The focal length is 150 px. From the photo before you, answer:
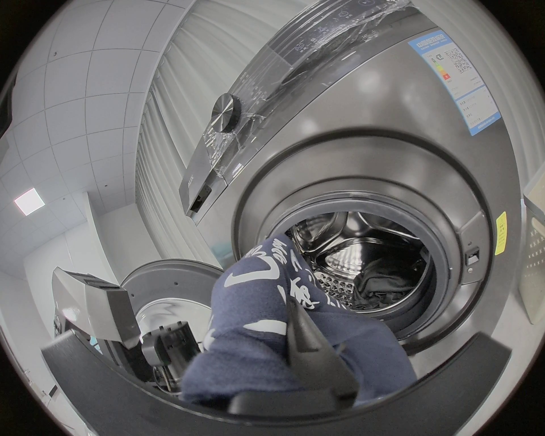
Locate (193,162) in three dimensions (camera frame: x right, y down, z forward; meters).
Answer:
(-0.171, -0.118, 0.283)

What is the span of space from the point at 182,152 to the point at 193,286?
4.174 feet

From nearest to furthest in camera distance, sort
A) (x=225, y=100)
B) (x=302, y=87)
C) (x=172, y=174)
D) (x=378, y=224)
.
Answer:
1. (x=302, y=87)
2. (x=225, y=100)
3. (x=378, y=224)
4. (x=172, y=174)

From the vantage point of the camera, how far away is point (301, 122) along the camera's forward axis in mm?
145

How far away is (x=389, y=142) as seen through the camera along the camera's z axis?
11.1 centimetres

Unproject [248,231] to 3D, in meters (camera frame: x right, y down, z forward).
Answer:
(-0.047, 0.027, 0.276)

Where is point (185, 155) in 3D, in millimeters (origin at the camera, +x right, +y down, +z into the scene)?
(-750, -535, 1091)

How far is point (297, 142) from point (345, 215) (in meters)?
0.342

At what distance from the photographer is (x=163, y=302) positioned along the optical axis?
249 mm

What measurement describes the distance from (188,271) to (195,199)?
0.159 meters

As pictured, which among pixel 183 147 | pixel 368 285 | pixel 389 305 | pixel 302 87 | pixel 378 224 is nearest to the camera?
pixel 302 87

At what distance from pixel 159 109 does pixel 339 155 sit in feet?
6.804

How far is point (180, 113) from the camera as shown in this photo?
0.966 meters

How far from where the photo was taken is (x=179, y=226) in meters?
1.660

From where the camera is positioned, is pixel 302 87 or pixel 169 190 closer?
pixel 302 87

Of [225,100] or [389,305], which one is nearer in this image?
[225,100]

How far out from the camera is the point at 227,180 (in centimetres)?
23.8

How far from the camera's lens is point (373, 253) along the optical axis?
0.426 m

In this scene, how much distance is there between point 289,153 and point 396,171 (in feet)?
0.403

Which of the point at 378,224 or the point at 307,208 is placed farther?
the point at 378,224

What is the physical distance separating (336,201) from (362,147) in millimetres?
66

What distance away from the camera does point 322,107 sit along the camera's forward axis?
12.7cm

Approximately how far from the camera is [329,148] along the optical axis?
0.147m
